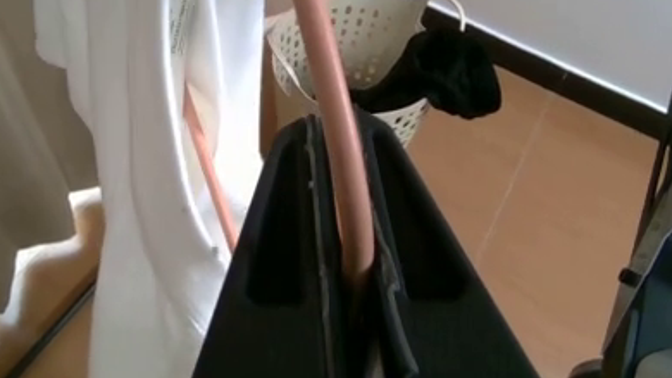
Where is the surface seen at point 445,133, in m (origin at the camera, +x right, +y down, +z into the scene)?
(0.293, -0.154, 1.554)

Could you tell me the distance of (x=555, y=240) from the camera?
1.404 meters

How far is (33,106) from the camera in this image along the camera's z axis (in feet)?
3.131

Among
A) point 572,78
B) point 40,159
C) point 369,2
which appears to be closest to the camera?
point 40,159

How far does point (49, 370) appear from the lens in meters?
1.064

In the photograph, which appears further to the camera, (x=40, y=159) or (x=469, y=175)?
(x=469, y=175)

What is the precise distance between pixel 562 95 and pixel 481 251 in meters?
0.627

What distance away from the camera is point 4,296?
1067mm

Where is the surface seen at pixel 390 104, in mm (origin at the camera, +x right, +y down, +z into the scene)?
(121, -198, 1305)

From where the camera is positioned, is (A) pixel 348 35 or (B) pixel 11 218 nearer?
(B) pixel 11 218

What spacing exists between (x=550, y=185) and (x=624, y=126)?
0.343 metres

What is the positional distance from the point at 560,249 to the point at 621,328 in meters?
1.108

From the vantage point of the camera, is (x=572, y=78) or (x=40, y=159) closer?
(x=40, y=159)

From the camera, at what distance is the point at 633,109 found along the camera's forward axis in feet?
5.293

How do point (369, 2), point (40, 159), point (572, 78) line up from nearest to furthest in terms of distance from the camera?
point (40, 159) → point (369, 2) → point (572, 78)

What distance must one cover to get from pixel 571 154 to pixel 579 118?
146 mm

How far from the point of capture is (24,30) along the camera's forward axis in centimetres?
82.4

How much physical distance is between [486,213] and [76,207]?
98.0 centimetres

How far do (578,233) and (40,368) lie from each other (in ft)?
4.072

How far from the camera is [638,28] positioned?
4.809ft

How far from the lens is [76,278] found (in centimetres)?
116.6

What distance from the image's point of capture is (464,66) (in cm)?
118.9

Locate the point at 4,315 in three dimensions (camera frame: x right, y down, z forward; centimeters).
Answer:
(-67.6, 25.7, 109.7)
